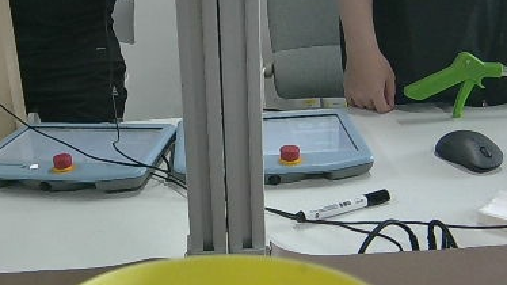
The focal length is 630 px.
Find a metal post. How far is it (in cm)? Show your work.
Pixel: (212, 7)
Endpoints: (177, 16), (258, 12)
Apparent size = √((258 - 177)² + (16 - 12)²) = 81 px
True size ≈ 6.0 cm
Distance = focal length × true size / apparent size = 630 × 6.0 / 81 = 46.7 cm
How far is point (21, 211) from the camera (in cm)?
90.8
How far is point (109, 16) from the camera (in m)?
1.48
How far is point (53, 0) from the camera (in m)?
1.41
